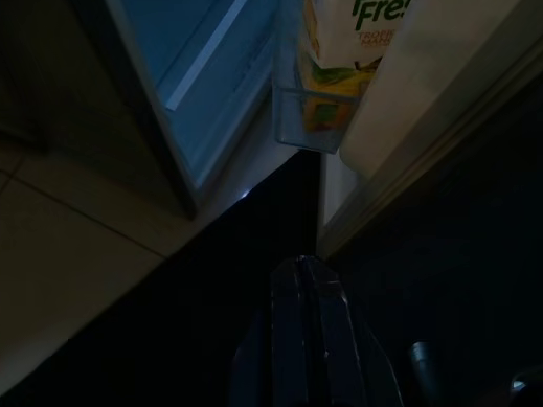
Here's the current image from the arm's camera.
In this image, the depth of the surface at [363, 134] is roughly 31.3 centimeters.
Along the camera's viewing axis, the surface at [80, 24] is 24.0 centimeters out.
A straight line from the surface at [178, 111] to the juice carton at [358, 18] would be 28.2 centimeters long.
From where the picture was taken, the surface at [176, 106] is about 44.5 centimeters away.
The Euclidean distance from the surface at [363, 134] to the surface at [269, 42] measures 39.5 centimeters.
As for the juice carton at [358, 18] and the surface at [178, 111], the farther away is the surface at [178, 111].
The distance from the camera to the surface at [277, 157] is 72.4 centimeters.
